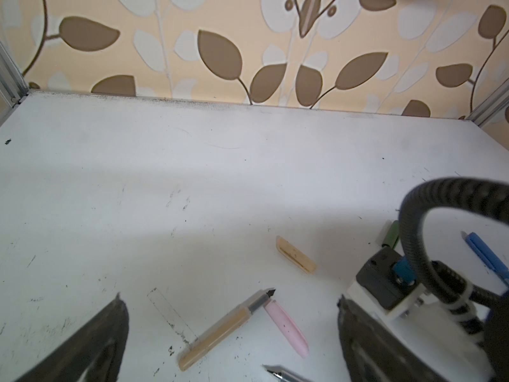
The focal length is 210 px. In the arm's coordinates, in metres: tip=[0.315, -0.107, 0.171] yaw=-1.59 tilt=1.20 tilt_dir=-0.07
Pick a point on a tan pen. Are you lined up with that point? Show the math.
Tan pen: at (219, 330)
Where the gripper would land if it went straight down: (207, 359)
Gap right in the image ≈ 0.010 m
Gap up in the image ≈ 0.022 m
Image right, in the arm's axes = (cos(yaw), sin(yaw)) = (cos(-1.59), sin(-1.59)) = (-0.019, -1.000)
Image up, in the arm's axes = (-sin(yaw), cos(yaw)) = (1.000, -0.019)
Move = gap right × image right + gap up × image up = 0.010 × (-0.019, -1.000) + 0.022 × (1.000, -0.019) = (0.022, -0.010) m
New position = tip + move = (0.315, -0.107) + (0.022, -0.010) = (0.337, -0.117) m
Distance to move = √(0.022² + (-0.010)²) = 0.024 m
Lined up (within 0.02 m)? 0.024 ≥ 0.02, so no
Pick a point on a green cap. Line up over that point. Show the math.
Green cap: at (392, 235)
Where the gripper would land if it went straight down: (207, 359)
Gap right in the image ≈ 0.265 m
Gap up in the image ≈ 0.142 m
Image right, in the arm's axes = (cos(yaw), sin(yaw)) = (cos(-1.59), sin(-1.59)) = (-0.019, -1.000)
Image up, in the arm's axes = (-sin(yaw), cos(yaw)) = (1.000, -0.019)
Move = gap right × image right + gap up × image up = 0.265 × (-0.019, -1.000) + 0.142 × (1.000, -0.019) = (0.137, -0.268) m
New position = tip + move = (0.315, -0.107) + (0.137, -0.268) = (0.452, -0.375) m
Distance to move = √(0.137² + (-0.268)²) = 0.301 m
Lined up before moving (within 0.02 m)? 0.301 ≥ 0.02, so no
